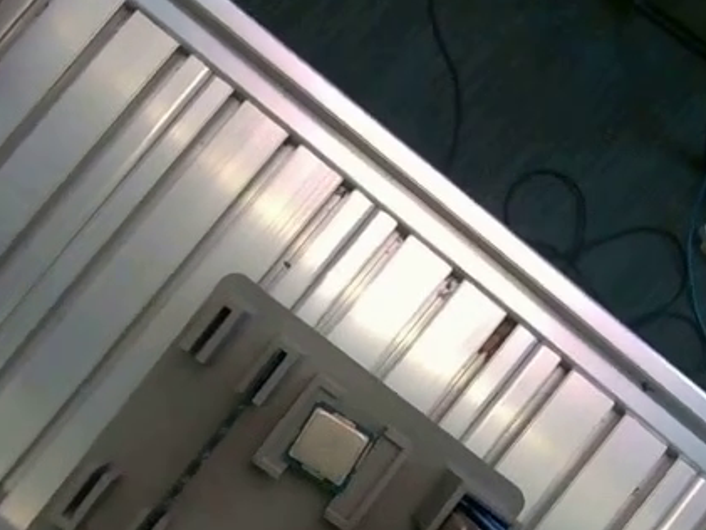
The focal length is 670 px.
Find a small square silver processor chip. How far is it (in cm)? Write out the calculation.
Location: (331, 443)
Endpoints: (302, 429), (356, 463)
Span in pixels = √((356 - 302)² + (463 - 429)²) = 64 px
Real span ≈ 3.4 cm
Depth = focal length × real span / span in pixels = 670 × 3.4 / 64 = 35.6 cm
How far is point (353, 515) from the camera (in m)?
0.352
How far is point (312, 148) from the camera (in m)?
0.378
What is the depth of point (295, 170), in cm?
37.5
